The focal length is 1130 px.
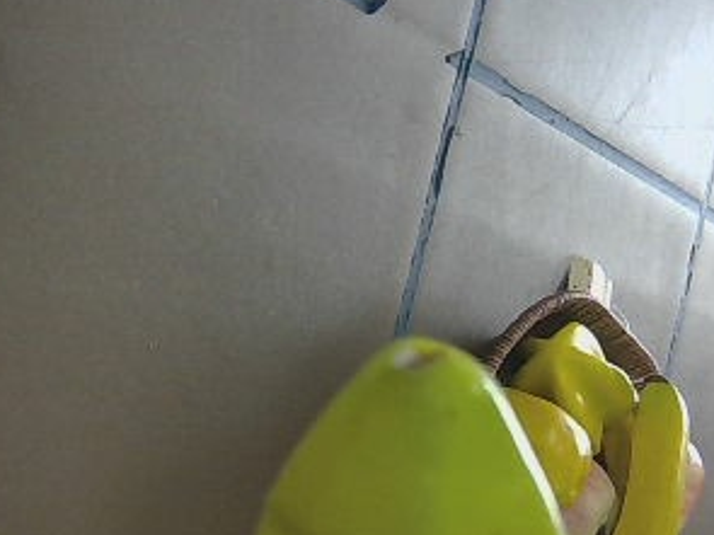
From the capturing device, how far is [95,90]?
41.2 centimetres

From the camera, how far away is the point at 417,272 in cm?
61.2

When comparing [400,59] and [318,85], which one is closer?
[318,85]

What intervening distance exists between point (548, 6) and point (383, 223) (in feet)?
0.64

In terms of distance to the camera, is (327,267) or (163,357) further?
(327,267)

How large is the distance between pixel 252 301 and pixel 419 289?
13.7 cm

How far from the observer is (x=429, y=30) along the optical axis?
583mm

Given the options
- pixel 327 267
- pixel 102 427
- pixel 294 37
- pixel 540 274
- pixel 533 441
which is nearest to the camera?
pixel 102 427

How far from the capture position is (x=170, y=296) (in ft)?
1.52

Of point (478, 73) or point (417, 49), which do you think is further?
point (478, 73)

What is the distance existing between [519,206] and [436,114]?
115mm

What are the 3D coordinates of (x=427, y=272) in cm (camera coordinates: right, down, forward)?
(3.8, 0.2, 62.0)

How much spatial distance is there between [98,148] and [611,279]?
490mm

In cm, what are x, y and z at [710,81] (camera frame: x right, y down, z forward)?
(28.1, -14.9, 91.2)

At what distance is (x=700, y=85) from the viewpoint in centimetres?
89.5

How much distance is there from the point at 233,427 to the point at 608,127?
0.39 m

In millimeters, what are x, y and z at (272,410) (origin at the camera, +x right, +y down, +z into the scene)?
(-40, 67, 532)

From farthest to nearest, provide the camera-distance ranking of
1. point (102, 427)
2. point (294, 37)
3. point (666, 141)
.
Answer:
point (666, 141), point (294, 37), point (102, 427)

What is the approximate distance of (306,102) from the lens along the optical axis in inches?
20.15

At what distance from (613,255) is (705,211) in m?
0.17

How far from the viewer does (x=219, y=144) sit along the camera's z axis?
18.55 inches

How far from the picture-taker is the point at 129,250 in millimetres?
440

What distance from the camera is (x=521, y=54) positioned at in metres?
0.66
